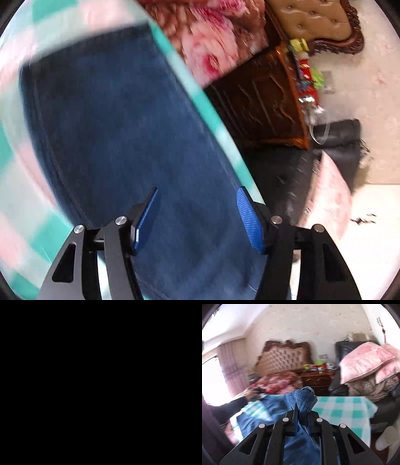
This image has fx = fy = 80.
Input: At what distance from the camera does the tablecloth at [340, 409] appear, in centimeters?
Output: 34.8 centimetres.
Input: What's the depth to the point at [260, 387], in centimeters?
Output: 138.9 centimetres.
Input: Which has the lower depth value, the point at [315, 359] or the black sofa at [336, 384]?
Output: The black sofa at [336, 384].
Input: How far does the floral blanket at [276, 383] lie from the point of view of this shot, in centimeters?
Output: 118.5 centimetres.
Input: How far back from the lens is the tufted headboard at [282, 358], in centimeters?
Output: 163.9 centimetres.
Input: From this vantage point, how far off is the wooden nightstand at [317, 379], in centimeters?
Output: 108.9 centimetres.
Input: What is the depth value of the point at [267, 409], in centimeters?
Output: 54.4 centimetres.
